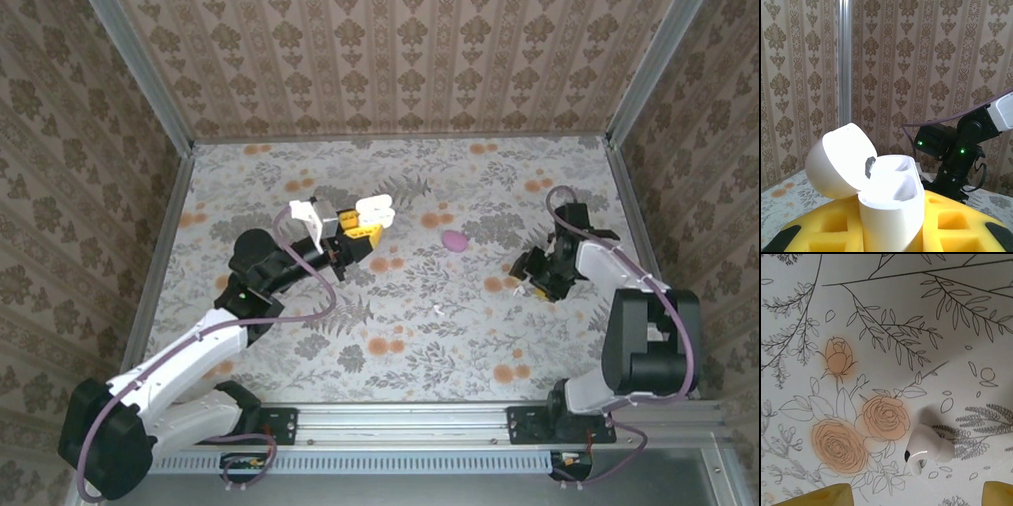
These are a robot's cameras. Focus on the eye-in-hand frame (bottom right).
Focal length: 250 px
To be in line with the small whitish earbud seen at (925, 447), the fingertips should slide 0.4 cm to the right.
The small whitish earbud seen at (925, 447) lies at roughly 11.0 cm from the camera.
